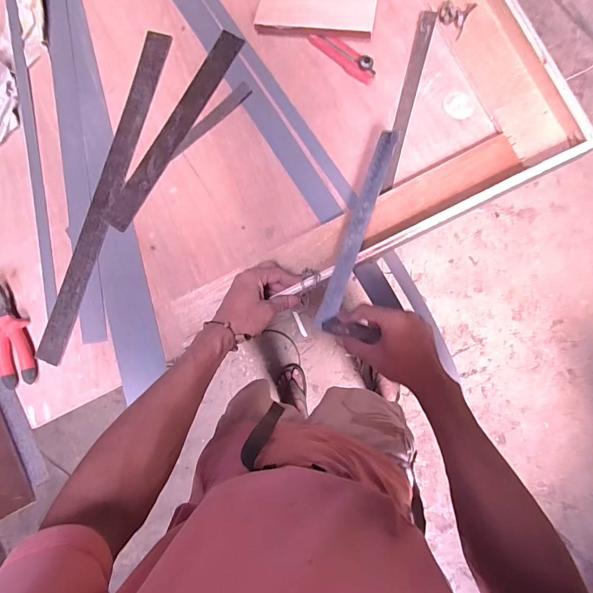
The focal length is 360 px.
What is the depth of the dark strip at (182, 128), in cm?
60.0
